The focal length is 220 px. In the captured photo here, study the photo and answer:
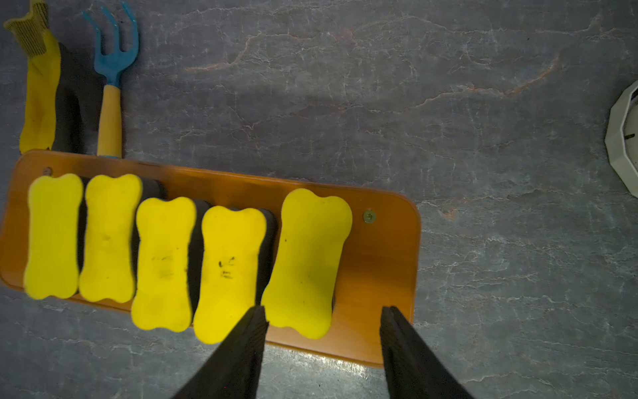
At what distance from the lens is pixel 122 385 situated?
294 millimetres

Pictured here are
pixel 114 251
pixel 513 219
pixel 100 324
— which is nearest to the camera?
pixel 114 251

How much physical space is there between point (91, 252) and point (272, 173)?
7.41 inches

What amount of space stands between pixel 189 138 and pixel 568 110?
1.585ft

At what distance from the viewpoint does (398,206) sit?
0.136 metres

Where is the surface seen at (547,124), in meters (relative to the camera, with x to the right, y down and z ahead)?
(0.272, -0.078, 0.268)

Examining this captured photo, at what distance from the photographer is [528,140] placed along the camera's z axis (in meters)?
0.268

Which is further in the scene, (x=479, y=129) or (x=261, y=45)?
(x=261, y=45)

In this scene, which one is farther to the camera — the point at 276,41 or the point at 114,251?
the point at 276,41

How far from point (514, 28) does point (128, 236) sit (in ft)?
1.464

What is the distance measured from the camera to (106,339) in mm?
302

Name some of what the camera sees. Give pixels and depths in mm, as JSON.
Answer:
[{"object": "grey marbled tabletop", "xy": [484, 139], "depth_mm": 273}, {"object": "shelf", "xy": [380, 258], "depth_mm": 135}]

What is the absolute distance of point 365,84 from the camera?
295 mm

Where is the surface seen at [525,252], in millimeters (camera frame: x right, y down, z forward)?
(236, 63, 257)

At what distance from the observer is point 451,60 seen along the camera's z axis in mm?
286

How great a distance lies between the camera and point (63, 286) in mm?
136

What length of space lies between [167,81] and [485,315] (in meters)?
0.504

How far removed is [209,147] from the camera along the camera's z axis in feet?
1.018
